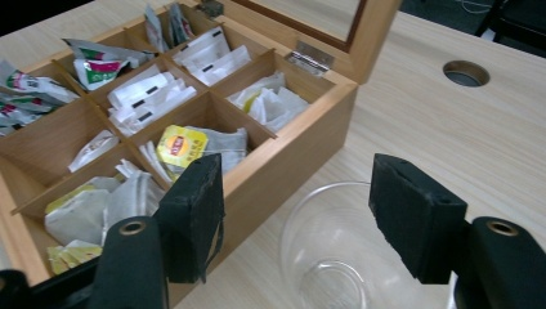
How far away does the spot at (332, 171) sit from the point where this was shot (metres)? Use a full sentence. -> From the lens, the spot at (332, 171) is about 0.251 m away.
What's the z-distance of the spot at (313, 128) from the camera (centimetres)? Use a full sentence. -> In this image, the depth of the spot at (313, 128) is roughly 19.2 cm.
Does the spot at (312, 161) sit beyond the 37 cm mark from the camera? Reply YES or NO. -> NO
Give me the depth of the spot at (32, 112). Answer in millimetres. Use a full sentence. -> The estimated depth of the spot at (32, 112) from the camera is 222 mm.
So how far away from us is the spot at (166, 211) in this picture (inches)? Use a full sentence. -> From the viewpoint of this photo, the spot at (166, 211) is 2.7 in away.
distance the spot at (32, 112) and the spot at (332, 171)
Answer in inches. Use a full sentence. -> Measured in 3D, the distance from the spot at (32, 112) to the spot at (332, 171) is 9.9 in.
